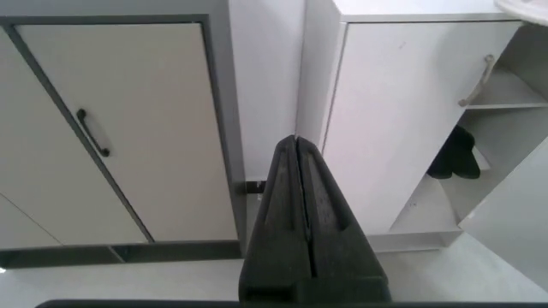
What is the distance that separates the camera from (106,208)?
0.619 metres

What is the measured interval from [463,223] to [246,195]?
672 millimetres

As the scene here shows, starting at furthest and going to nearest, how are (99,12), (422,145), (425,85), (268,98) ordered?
(268,98), (422,145), (425,85), (99,12)

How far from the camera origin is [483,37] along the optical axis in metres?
0.374

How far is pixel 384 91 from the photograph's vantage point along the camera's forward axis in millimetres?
430

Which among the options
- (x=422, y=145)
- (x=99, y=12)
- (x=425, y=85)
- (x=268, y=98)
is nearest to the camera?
(x=99, y=12)

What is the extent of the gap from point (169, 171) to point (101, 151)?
11.8 centimetres

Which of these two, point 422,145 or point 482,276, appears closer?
point 422,145

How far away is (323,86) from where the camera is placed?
17.62 inches

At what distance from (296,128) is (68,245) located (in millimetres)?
676

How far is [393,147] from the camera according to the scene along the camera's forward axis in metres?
0.524

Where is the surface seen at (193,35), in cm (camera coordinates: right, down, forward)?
(-10.1, -15.5, 35.3)

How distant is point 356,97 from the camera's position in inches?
17.13

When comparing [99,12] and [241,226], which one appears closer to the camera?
[99,12]

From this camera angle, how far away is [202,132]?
1.551 ft

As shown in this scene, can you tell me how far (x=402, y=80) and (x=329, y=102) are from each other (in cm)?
11.2

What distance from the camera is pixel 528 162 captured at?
58.7 cm

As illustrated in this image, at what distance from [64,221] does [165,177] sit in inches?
12.10

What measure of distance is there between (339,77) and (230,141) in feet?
0.826

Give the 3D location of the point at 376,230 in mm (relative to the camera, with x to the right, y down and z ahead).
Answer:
(285, 200, 767)

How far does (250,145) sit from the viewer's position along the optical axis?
863 mm

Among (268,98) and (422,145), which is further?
(268,98)

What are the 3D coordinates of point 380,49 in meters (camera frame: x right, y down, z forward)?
(0.146, -0.148, 0.378)
